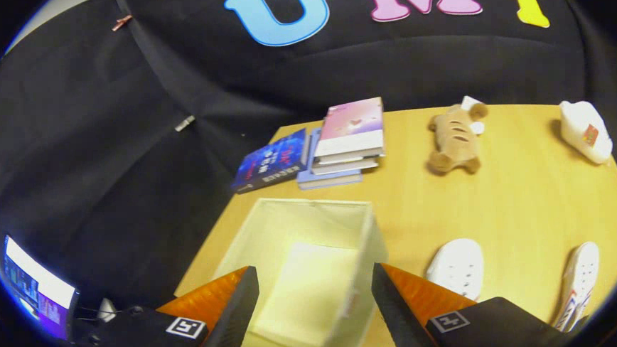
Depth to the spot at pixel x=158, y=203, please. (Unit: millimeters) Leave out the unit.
829

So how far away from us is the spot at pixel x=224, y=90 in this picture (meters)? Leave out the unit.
0.930

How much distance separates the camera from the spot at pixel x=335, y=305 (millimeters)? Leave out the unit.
324

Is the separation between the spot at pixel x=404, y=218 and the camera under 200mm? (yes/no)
No

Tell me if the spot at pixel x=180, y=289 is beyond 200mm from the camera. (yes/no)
Yes

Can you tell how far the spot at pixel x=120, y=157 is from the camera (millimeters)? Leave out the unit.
721

